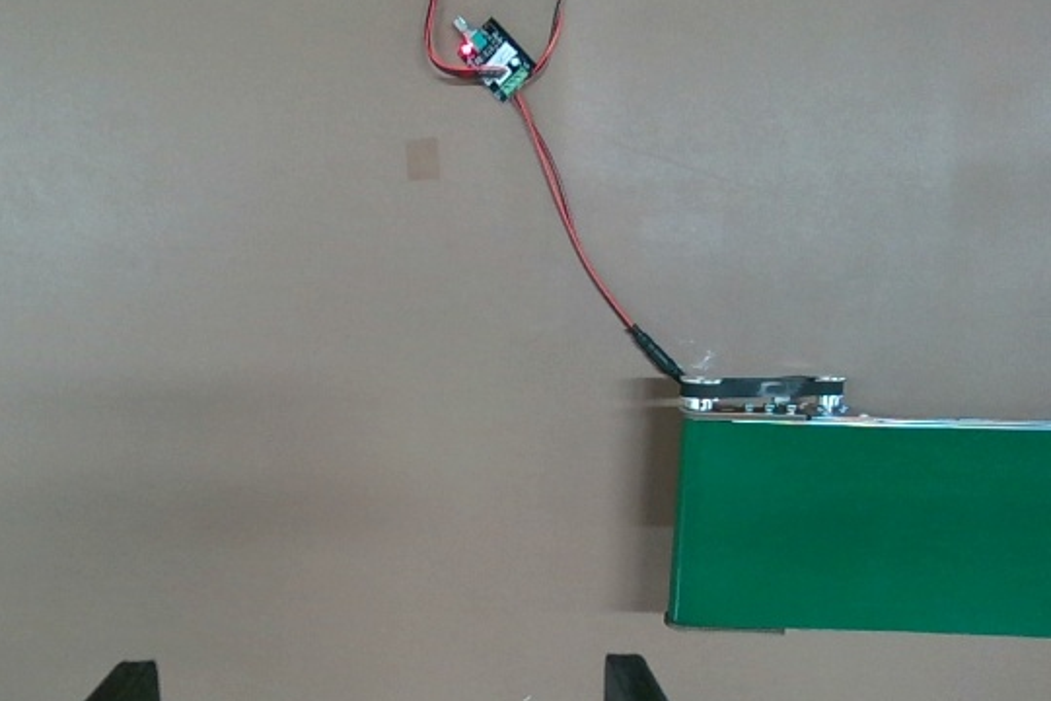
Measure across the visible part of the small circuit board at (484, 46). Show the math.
Actual size ≈ 6.6 cm
Edges: (458, 18), (520, 85)
Apparent size = √((520 − 458)² + (85 − 18)²) = 91 px
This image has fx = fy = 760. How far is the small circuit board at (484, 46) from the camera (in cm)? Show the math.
Distance from the camera = focal length × actual size / apparent size = 760 × 6.6 / 91 = 55.1 cm
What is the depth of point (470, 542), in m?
0.60
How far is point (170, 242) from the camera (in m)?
0.57
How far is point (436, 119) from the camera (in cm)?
55.3
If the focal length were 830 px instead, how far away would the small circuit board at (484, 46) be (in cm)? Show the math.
Distance from the camera = focal length × actual size / apparent size = 830 × 6.6 / 91 = 60.2 cm
